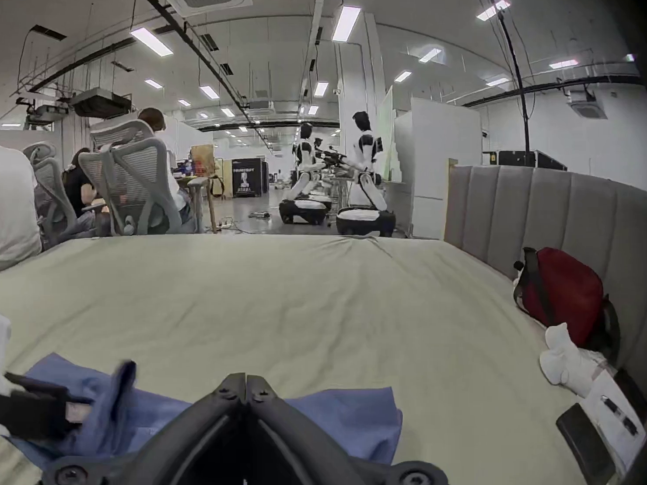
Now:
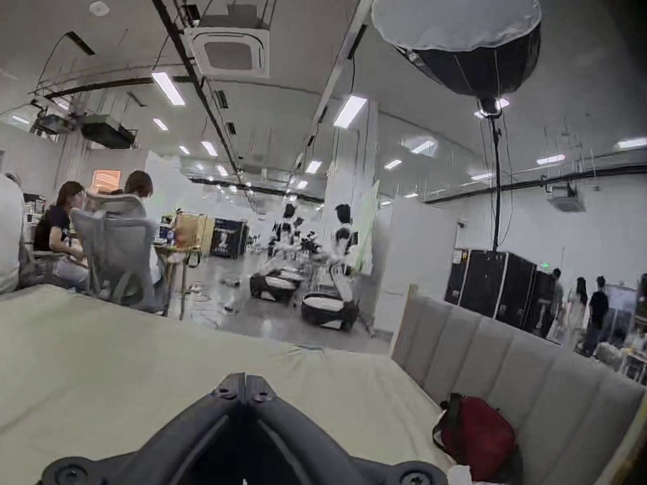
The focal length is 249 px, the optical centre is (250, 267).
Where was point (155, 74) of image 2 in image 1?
[134, 32]
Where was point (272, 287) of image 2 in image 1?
[303, 209]
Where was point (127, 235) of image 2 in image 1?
[140, 159]
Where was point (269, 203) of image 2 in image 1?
[283, 137]
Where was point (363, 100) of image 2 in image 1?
[357, 10]
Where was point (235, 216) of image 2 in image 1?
[251, 155]
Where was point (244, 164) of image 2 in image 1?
[249, 102]
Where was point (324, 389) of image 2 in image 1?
[385, 265]
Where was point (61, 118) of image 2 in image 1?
[51, 106]
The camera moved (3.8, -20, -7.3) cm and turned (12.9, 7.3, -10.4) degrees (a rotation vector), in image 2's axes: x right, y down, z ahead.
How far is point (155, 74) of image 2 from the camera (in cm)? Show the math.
In image 1: (134, 32)
Lens distortion: too large to triangulate
Estimated depth ≈ 308.7 cm
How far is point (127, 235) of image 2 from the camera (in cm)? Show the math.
In image 1: (140, 159)
Lens distortion: too large to triangulate
Estimated depth ≈ 110.4 cm
